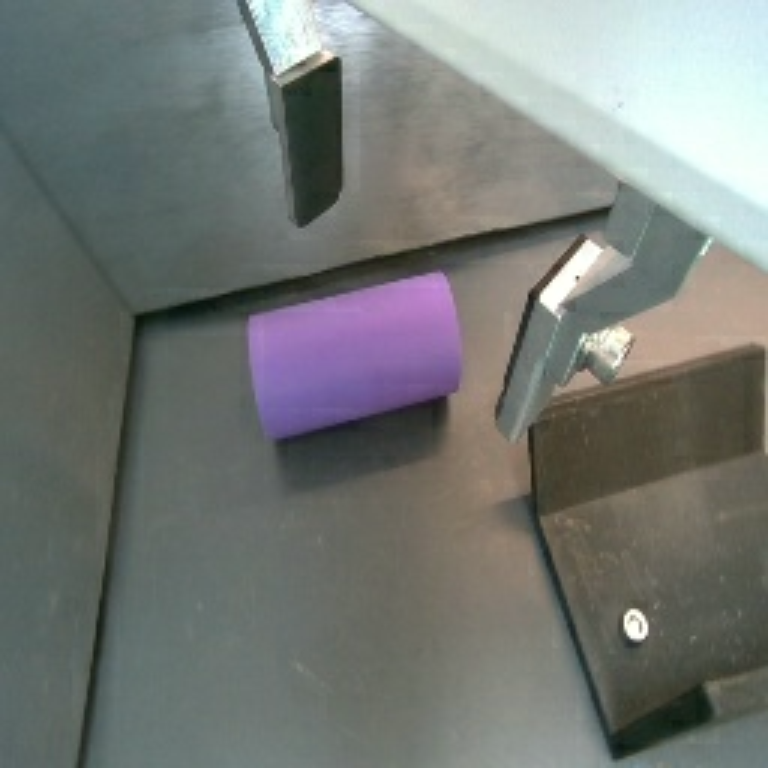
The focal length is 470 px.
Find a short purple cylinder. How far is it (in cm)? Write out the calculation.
Pixel: (364, 352)
Endpoints: (254, 380), (458, 329)
Size in pixels = √((458 - 254)² + (380 - 329)²) = 210 px
Physical size ≈ 9.8 cm
Depth = focal length × physical size / size in pixels = 470 × 9.8 / 210 = 21.9 cm
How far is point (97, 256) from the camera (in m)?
0.284
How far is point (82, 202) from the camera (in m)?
0.280
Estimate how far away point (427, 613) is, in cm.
21.0
